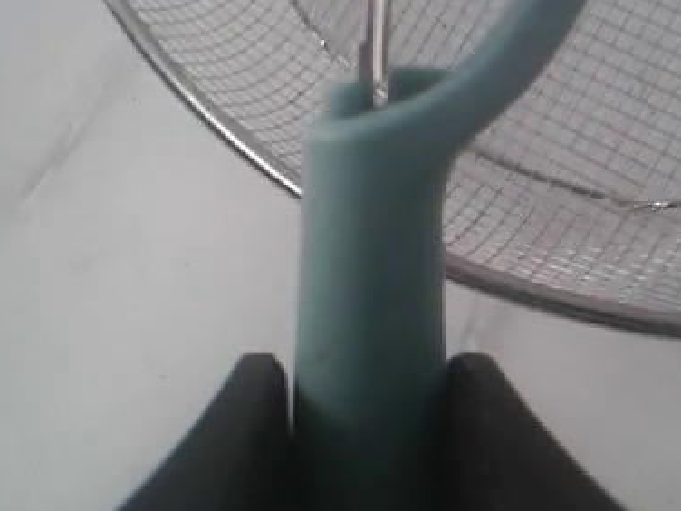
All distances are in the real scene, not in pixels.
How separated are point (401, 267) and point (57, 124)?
283 mm

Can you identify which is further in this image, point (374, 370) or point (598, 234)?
point (598, 234)

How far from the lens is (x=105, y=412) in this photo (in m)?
0.34

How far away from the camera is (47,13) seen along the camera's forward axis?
36.9cm

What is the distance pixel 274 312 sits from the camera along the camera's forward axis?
325 mm

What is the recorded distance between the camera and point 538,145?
0.31 metres

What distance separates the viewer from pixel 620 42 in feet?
1.01

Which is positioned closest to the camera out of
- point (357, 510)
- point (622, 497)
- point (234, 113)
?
point (357, 510)

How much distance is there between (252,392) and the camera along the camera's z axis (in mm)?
108

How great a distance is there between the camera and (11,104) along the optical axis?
0.37m

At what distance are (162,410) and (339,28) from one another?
157mm

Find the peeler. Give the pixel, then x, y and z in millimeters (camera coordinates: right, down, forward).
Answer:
[377,260], at (5, 1, 109)

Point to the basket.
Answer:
(649, 314)

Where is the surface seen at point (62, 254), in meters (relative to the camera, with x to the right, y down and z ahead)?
(-0.108, -0.001, 0.349)

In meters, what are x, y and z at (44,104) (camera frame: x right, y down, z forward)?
(-0.119, -0.061, 0.362)

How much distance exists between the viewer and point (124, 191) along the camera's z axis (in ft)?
1.14

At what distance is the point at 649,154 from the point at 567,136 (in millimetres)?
27

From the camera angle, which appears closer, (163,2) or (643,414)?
(643,414)

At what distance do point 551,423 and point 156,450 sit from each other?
140 millimetres
